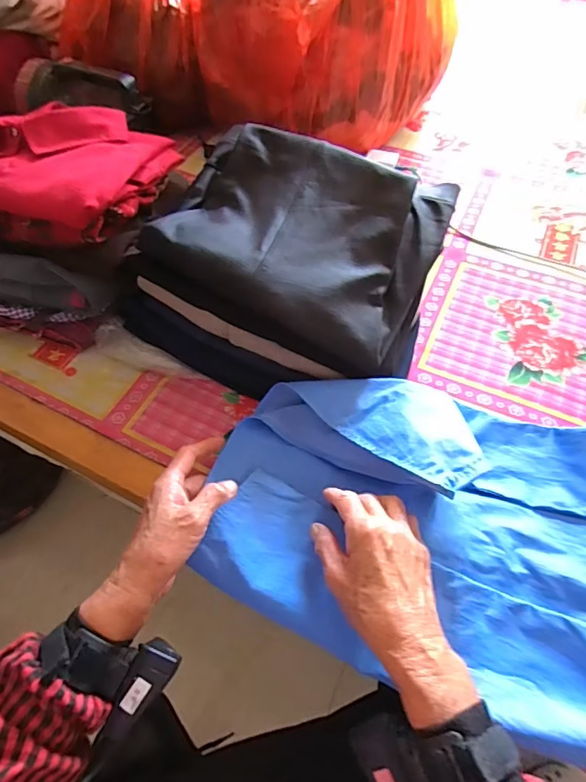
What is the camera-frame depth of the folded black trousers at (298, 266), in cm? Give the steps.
Opposite edges: (142, 227), (417, 318)
Actual size across the line of sight ≈ 32.4 cm
Apparent size = √((417 - 142)² + (318 - 227)²) = 290 px
Focal length ≈ 480 px
Depth = focal length · actual size / apparent size = 480 · 32.4 / 290 = 53.6 cm
